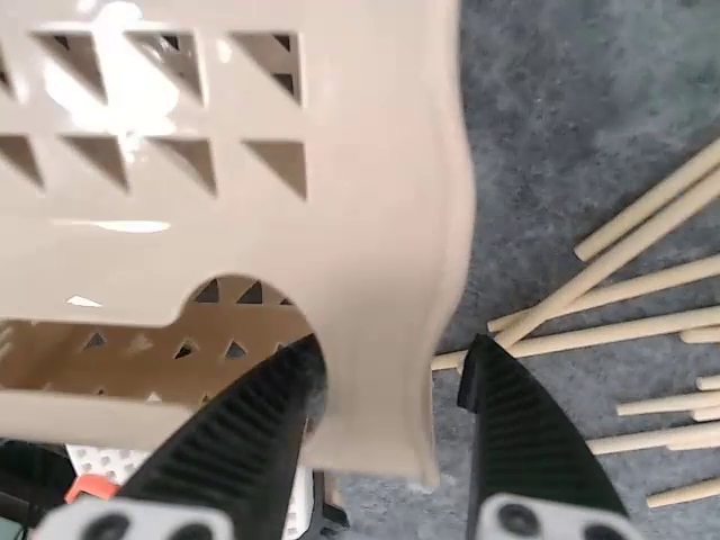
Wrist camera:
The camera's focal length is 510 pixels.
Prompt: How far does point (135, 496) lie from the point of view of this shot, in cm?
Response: 7.8cm

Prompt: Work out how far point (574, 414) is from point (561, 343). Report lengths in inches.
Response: 1.5in

